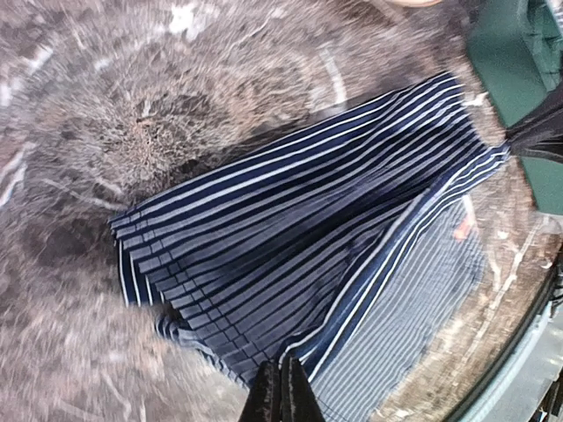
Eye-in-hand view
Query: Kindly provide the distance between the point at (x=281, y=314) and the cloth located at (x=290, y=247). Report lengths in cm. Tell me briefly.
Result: Roughly 3.8 cm in a straight line.
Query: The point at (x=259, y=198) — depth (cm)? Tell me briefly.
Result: Close to 16.8 cm.
